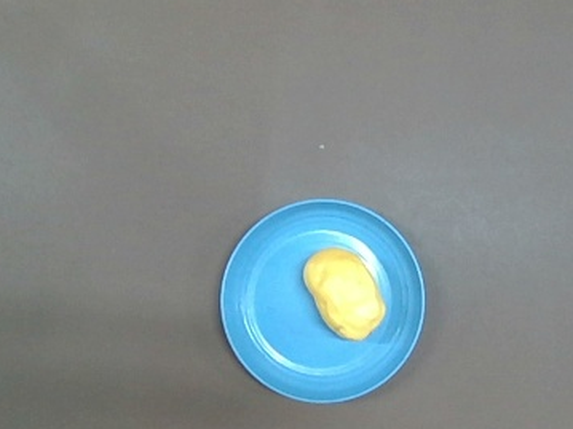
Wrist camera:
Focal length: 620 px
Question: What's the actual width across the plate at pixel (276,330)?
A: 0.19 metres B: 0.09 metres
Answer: A: 0.19 metres

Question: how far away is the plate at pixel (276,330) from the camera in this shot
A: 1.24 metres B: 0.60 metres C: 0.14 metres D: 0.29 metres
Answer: B: 0.60 metres

